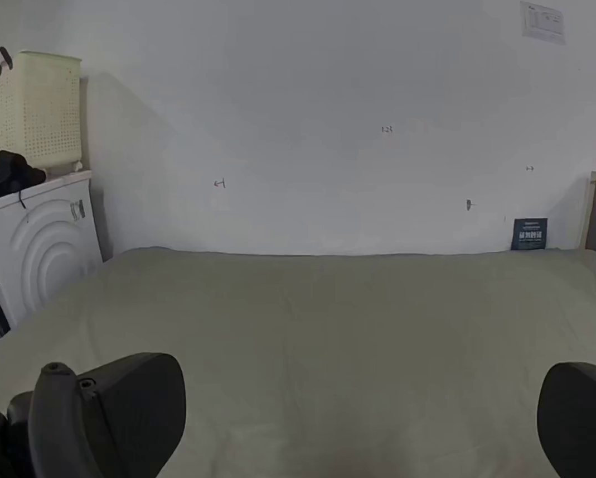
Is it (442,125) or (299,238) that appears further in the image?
(299,238)

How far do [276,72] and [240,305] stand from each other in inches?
32.03

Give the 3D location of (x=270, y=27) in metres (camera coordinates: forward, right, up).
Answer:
(1.009, -0.139, 0.773)

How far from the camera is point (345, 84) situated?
1.04 metres

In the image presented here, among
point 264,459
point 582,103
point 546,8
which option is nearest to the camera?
point 264,459

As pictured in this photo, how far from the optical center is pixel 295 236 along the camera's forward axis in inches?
48.74

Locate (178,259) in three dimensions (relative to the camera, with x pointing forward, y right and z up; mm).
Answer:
(1172, -461, -84)

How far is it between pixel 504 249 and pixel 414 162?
1.806 ft

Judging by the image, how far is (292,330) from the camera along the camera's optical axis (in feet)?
2.39

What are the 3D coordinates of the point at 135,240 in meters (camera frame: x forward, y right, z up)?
(1.373, -0.758, -0.018)

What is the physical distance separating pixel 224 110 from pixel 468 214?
1034 millimetres

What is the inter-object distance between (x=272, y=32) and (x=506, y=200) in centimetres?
113.0

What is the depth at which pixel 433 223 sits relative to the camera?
44.78 inches

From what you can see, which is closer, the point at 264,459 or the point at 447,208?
the point at 264,459

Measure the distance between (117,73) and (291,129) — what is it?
0.86 meters

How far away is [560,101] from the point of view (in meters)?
0.89

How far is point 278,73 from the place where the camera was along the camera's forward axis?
1061mm

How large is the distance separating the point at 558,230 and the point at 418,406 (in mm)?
1139

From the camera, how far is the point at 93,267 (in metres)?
1.22

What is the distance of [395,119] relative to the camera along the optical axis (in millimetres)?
1045

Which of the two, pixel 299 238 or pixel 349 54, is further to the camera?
pixel 299 238

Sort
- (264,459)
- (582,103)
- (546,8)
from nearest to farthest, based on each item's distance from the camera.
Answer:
(264,459) < (546,8) < (582,103)

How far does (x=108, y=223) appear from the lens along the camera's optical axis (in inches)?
54.13
